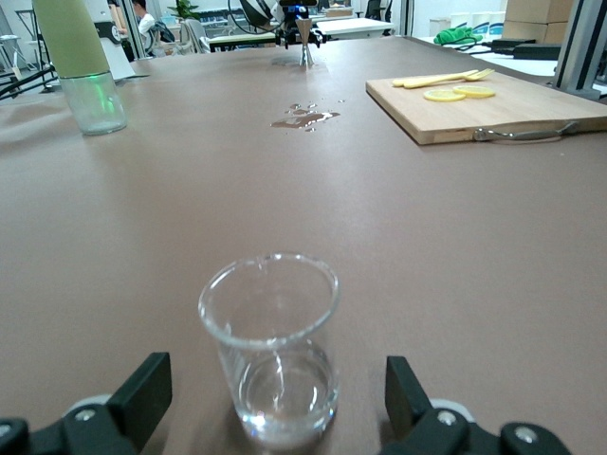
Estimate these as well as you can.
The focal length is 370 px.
hand move to the cup at pixel (266, 308): Left: 0.9 cm / up: 1.6 cm / forward: 2.7 cm
